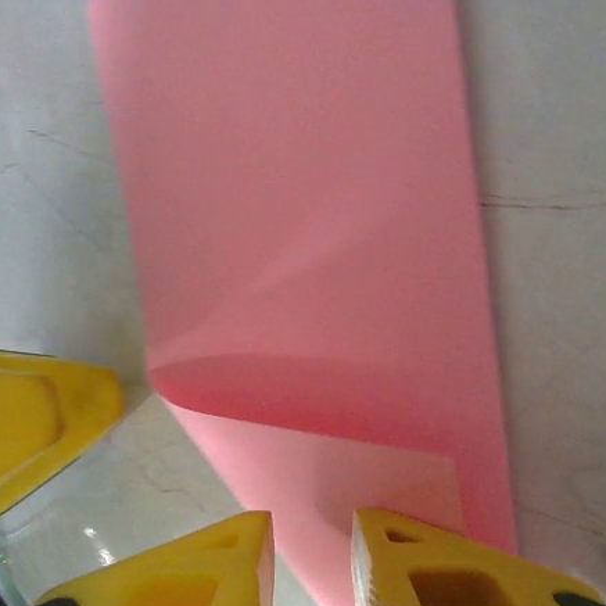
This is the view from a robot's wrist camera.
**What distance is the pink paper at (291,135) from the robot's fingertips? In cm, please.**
7.7 centimeters.

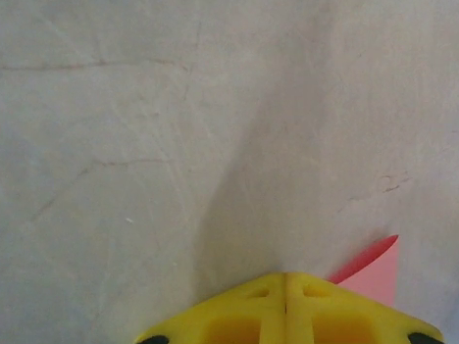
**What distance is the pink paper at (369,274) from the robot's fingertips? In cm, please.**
4.2 centimeters.

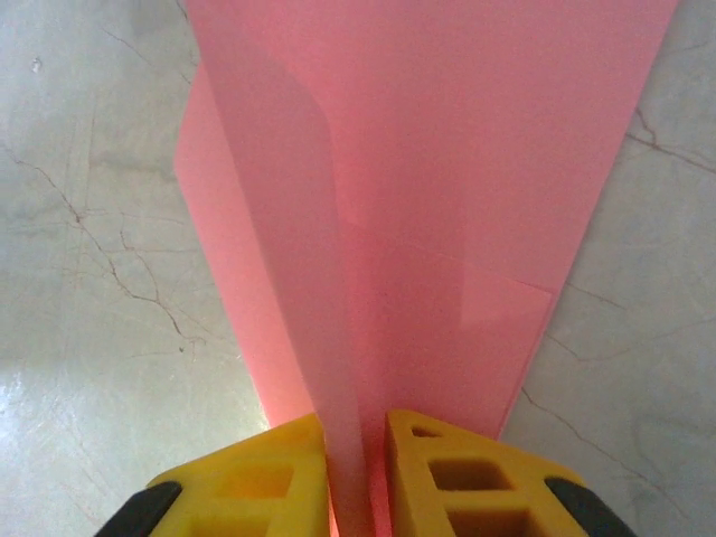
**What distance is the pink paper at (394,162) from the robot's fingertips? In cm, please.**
5.8 centimeters.

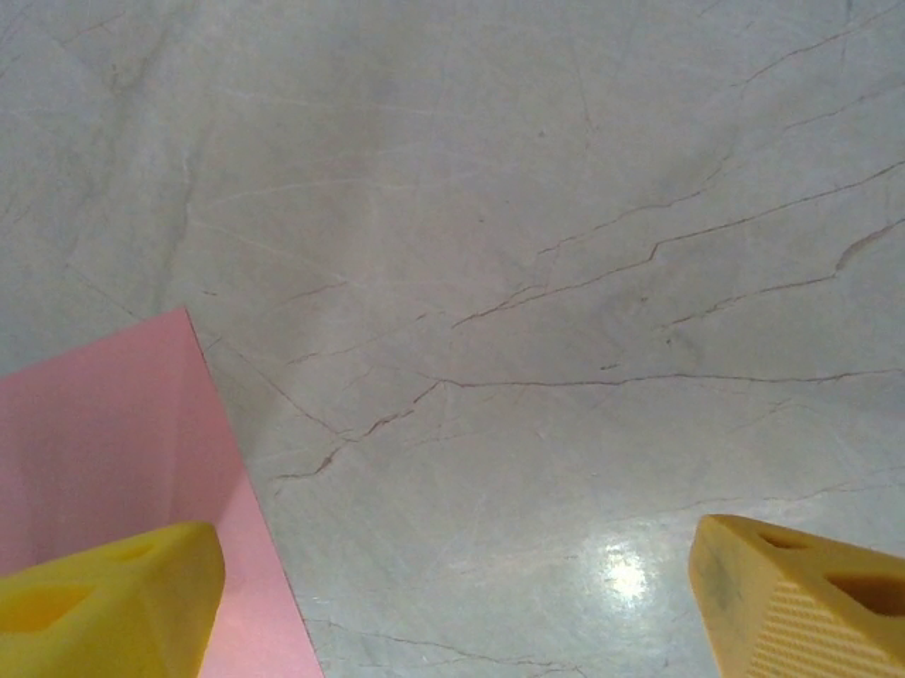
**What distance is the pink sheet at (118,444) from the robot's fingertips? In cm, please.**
15.7 centimeters.

